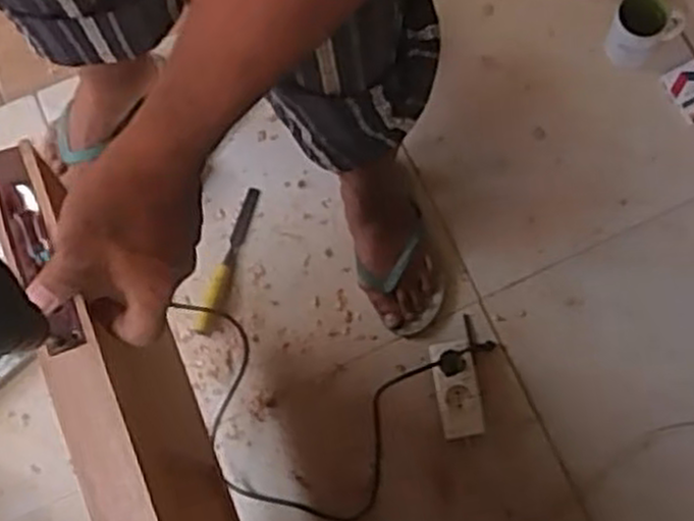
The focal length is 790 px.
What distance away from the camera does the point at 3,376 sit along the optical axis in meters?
1.207

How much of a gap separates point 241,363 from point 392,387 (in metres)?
0.226

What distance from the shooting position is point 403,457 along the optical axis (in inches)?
44.50

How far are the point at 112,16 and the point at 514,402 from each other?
0.717 metres

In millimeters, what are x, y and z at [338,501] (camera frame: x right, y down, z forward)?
(-11, 335, 1100)

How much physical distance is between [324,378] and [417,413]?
145 mm

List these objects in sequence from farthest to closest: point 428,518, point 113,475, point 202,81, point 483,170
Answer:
point 483,170, point 428,518, point 113,475, point 202,81

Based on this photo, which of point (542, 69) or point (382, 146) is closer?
point (382, 146)

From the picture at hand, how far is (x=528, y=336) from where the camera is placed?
3.743 feet

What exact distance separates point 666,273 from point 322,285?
51.8cm

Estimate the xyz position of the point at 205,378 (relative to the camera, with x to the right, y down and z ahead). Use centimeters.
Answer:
(-20.5, 17.3, 118.0)

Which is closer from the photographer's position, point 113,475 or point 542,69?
point 113,475

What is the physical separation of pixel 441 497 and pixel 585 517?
20.4 cm

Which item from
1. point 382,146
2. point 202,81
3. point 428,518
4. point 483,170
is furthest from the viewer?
point 483,170

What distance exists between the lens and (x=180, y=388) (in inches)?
42.84

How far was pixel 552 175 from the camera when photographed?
121.3 centimetres

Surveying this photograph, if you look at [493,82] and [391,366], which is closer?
[391,366]

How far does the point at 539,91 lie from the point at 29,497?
975 millimetres

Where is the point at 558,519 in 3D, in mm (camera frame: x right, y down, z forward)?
(296, 363, 1071)

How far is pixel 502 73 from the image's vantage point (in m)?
1.270

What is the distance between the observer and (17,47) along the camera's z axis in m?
1.418

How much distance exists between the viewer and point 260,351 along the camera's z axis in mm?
1176

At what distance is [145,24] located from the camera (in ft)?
2.807
